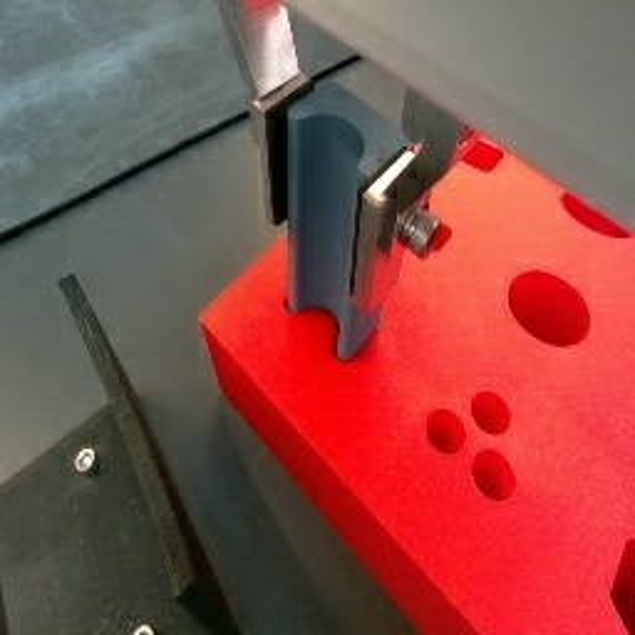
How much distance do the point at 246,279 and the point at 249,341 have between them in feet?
0.096

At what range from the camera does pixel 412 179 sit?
10.8 cm

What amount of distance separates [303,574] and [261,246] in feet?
0.559

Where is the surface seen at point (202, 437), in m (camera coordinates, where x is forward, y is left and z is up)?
(0.210, 0.059, -0.049)

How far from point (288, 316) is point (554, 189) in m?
0.162

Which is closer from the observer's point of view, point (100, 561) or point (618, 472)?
point (618, 472)

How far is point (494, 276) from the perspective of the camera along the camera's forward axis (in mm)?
189

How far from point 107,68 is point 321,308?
279 mm

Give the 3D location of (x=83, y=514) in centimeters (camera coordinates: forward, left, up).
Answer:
(18.4, 10.9, -7.1)

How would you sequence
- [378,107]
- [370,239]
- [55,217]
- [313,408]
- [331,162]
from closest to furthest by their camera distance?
[370,239] < [331,162] < [313,408] < [55,217] < [378,107]

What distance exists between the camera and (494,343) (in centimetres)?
16.8

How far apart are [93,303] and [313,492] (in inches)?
7.26

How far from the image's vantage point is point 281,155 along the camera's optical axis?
13.8cm

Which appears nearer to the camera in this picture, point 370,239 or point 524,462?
point 370,239

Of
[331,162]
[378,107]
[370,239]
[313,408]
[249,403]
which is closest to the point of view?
[370,239]

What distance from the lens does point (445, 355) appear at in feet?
0.545

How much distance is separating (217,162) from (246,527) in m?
0.242

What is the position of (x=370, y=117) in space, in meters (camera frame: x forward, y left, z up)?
(0.126, -0.020, 0.049)

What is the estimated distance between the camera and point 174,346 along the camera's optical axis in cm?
24.2

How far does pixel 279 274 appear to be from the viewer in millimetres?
194

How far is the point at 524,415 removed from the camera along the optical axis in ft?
0.494

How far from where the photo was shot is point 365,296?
12.4cm

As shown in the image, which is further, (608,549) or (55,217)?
(55,217)
